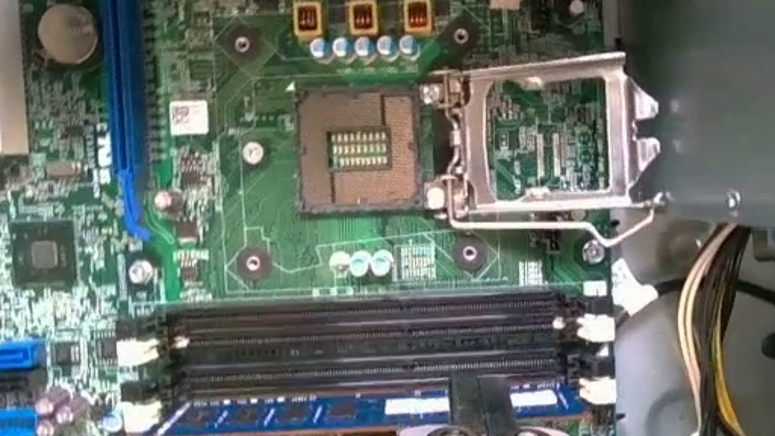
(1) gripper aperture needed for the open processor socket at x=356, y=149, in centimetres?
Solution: 4.0 cm.
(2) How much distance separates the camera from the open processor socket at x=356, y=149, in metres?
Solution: 0.207 m.
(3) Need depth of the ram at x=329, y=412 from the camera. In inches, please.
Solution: 7.4 in.
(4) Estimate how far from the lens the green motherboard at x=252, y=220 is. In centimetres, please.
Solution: 20.7 cm.
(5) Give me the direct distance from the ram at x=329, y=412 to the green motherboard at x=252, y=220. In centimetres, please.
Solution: 7.0 cm.
